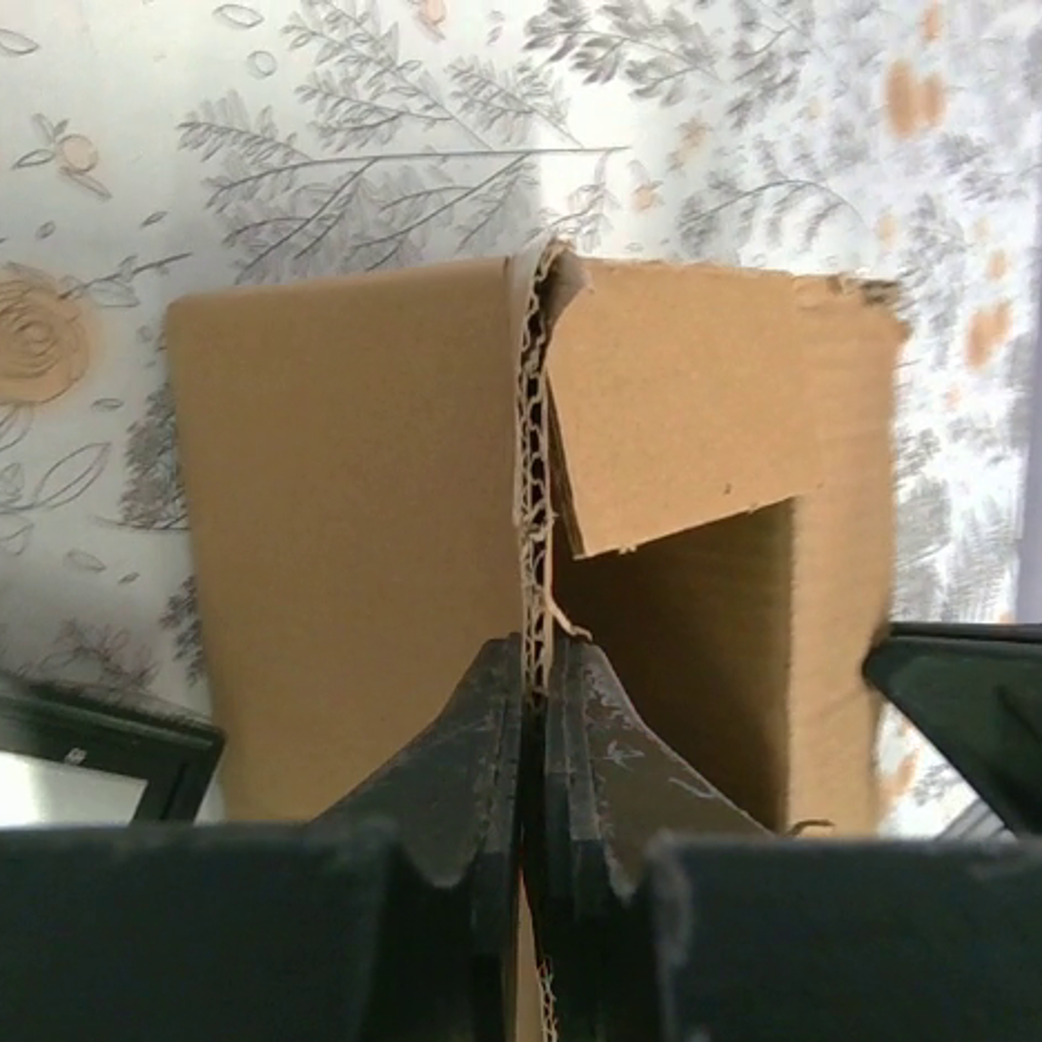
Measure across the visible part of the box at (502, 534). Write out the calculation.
Physical size ≈ 18.3 cm
Opposite edges: (192, 527), (891, 543)
Size in the image = sqrt((891 - 192)^2 + (543 - 527)^2) = 699 px
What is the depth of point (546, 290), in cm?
14.4
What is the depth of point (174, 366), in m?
0.228
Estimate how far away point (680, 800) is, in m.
0.084
